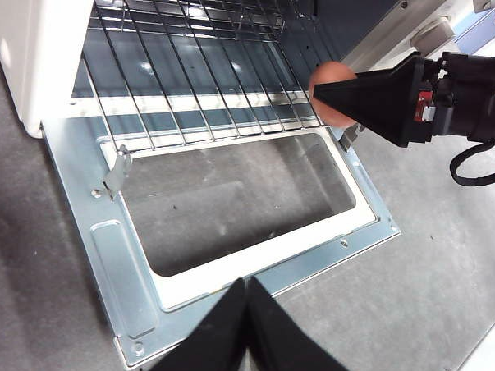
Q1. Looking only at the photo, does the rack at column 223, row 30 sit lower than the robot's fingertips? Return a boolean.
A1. False.

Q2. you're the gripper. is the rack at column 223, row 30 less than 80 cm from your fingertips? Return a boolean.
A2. True

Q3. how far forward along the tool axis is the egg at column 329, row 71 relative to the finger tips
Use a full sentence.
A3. For the fingertips to be even with the egg at column 329, row 71, the arm must advance 23.9 cm.

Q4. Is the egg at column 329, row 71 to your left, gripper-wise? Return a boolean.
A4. False

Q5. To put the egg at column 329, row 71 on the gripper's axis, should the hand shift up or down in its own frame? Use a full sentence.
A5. To aim directly at the egg at column 329, row 71, the end effector must shift, in its own frame, up.

